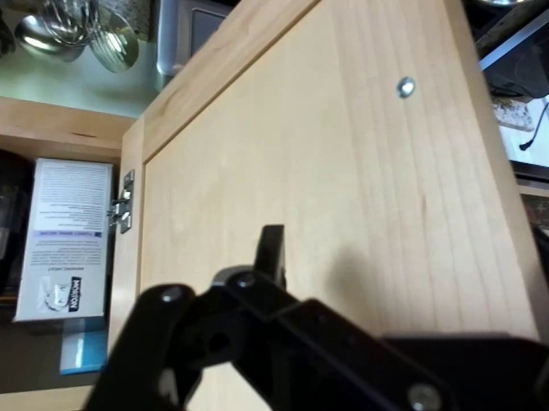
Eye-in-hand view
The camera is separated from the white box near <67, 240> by 42.8 centimetres.
